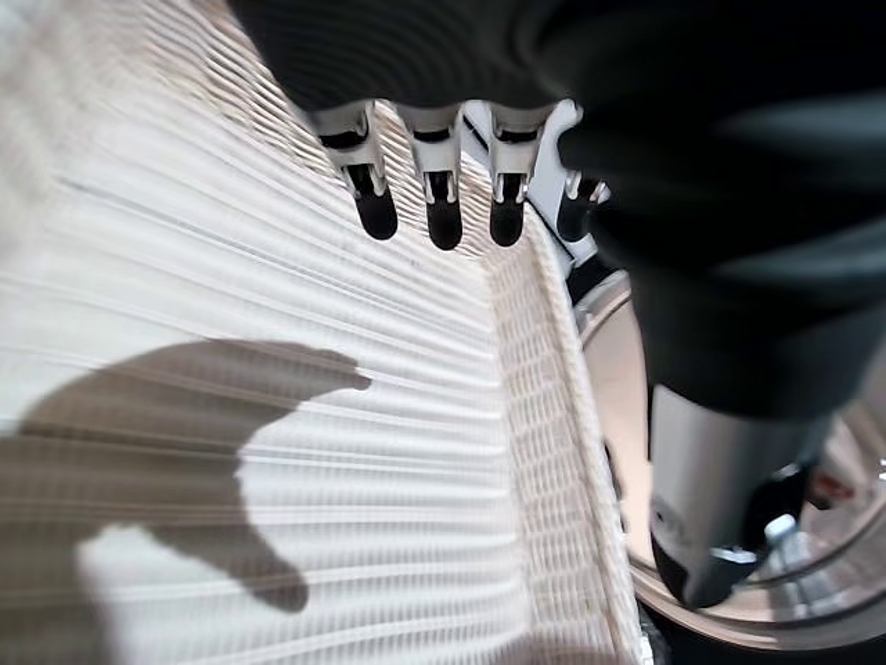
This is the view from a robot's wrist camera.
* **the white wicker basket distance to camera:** 0.20 m
